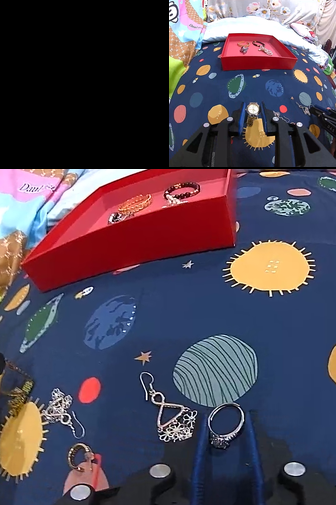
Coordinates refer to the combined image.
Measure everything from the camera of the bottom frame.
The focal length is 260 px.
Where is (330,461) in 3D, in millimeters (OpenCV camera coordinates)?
(70, 56, 90)

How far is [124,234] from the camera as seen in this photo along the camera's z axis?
223 mm

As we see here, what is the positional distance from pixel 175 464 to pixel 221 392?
60mm

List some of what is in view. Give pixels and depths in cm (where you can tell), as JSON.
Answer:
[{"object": "silver ring", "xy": [224, 425]}, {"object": "small gold ring", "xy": [80, 455]}, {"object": "silver dangling earring", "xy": [169, 411], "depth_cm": 14.0}]

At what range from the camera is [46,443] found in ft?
0.520

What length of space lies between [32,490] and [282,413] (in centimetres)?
16.8

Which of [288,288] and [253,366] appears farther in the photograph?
[288,288]

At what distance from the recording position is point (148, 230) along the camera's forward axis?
0.216 meters

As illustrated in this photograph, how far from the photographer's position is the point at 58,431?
0.529 feet

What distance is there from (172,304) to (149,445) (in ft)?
0.341

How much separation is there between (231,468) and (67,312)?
0.206 m

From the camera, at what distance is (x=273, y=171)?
13.14 inches

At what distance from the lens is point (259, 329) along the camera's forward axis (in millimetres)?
152

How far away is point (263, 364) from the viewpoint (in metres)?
0.136

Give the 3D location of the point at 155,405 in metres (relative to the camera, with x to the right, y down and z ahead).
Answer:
(-0.008, 0.038, 0.146)

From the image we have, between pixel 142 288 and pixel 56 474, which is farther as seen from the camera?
pixel 142 288

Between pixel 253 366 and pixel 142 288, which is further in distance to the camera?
pixel 142 288

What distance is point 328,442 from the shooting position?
3.79 inches
